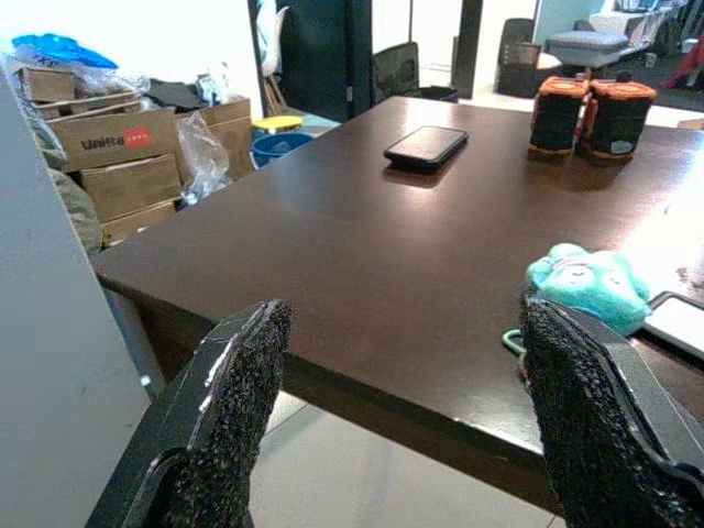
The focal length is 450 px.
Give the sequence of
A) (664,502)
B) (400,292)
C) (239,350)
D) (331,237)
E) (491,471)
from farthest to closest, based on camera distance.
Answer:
(331,237) > (400,292) > (491,471) > (239,350) > (664,502)

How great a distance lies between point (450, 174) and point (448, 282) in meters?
0.248

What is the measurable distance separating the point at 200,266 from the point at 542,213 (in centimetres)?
36.2

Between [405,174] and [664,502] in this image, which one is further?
[405,174]

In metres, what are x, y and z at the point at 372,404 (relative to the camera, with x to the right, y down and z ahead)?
(0.013, 0.092, 0.302)

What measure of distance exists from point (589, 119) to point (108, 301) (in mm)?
643

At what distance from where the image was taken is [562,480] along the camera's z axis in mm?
84

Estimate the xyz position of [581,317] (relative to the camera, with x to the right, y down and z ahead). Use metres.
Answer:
(0.048, 0.011, 0.095)

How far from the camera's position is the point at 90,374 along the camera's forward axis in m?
0.425

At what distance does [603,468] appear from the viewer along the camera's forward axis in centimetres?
7.1

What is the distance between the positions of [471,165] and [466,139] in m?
0.099

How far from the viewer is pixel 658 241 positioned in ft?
1.431

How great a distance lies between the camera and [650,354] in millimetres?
311

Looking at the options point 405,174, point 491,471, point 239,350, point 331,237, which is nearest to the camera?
point 239,350

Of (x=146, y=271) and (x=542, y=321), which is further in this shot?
(x=146, y=271)

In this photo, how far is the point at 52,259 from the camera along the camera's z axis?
1.187 feet

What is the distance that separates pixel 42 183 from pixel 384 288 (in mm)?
275

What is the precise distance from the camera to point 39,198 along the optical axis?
0.338 m

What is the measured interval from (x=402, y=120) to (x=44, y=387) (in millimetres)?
653

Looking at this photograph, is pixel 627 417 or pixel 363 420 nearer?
pixel 627 417

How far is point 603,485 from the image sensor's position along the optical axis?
0.233 feet

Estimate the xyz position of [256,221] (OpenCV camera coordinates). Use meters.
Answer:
(-0.106, -0.049, 0.494)

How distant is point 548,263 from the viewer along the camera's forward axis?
1.213 ft
